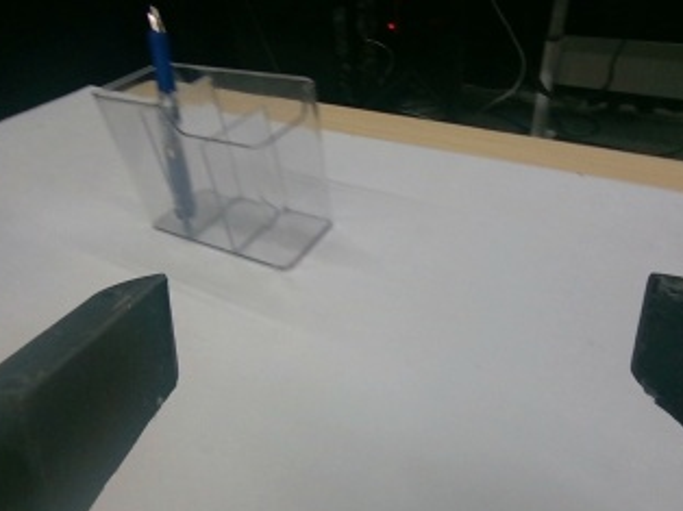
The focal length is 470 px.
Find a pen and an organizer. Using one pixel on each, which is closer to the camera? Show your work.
Pen: at (177, 172), depth ≈ 28.6 cm
Organizer: at (222, 155), depth ≈ 25.6 cm
Comparison: 25.6 < 28.6
Closer to the camera: organizer
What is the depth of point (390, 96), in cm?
200.4
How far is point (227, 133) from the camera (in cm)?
27.4
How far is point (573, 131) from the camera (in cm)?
174.5
